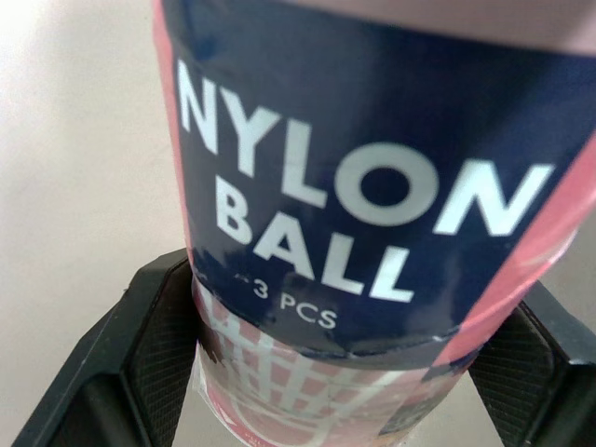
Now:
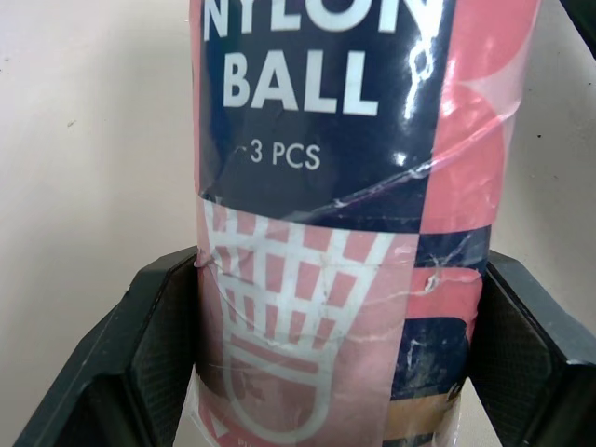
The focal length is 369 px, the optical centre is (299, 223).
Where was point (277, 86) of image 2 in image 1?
moved
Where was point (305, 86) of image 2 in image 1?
moved
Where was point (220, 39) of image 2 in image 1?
moved
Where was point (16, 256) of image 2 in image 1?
[49, 142]
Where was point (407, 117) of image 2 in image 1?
moved
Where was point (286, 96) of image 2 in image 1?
moved
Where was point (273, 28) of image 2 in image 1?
moved
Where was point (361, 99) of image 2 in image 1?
moved
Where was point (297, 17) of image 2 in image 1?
moved
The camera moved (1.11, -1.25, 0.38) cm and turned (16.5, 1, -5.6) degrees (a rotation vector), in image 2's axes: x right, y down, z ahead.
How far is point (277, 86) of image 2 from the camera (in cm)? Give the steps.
Match in image 1: it moved, so can't triangulate
Depth by eye ≈ 5.9 cm
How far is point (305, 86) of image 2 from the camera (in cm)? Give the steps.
Match in image 1: it moved, so can't triangulate
Depth by eye ≈ 5.8 cm
